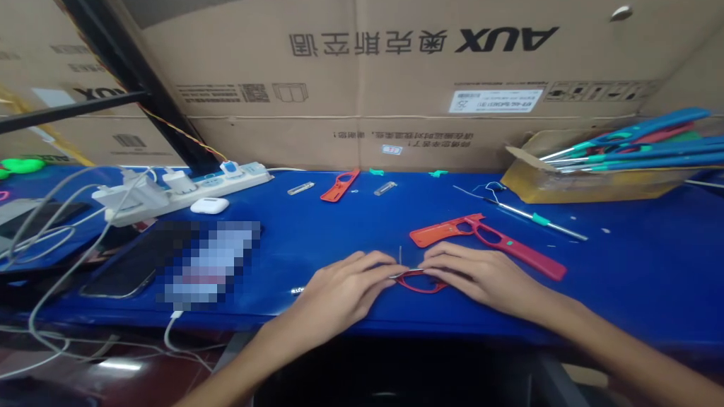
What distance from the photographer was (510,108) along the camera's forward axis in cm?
38.8

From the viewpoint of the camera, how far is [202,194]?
0.445 meters

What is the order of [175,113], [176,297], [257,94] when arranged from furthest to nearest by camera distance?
[175,113] → [257,94] → [176,297]

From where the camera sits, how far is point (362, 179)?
51.0 cm

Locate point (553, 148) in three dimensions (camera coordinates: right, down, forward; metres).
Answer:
(0.378, -0.144, 0.435)

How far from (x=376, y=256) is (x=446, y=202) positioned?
0.228 metres

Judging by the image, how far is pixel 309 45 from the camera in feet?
1.048

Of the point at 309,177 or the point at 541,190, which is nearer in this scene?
the point at 541,190

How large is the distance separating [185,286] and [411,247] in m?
0.313

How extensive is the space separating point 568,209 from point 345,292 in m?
0.461

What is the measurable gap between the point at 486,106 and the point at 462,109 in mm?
40

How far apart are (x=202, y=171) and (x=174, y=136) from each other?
0.387ft

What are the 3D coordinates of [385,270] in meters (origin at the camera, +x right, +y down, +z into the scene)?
(0.027, 0.103, 0.278)

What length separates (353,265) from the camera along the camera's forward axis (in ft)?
0.925

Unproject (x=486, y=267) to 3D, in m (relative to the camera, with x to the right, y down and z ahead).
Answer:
(0.135, 0.090, 0.254)

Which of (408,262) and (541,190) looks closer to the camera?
(408,262)

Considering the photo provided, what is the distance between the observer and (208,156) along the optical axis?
53.4 cm

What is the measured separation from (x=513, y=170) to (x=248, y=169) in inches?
22.42

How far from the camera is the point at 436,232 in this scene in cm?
37.5

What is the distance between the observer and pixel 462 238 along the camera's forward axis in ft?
1.211

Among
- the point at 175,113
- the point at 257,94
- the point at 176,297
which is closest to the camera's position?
the point at 176,297

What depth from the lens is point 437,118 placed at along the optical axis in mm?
414

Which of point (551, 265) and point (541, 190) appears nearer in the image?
point (551, 265)
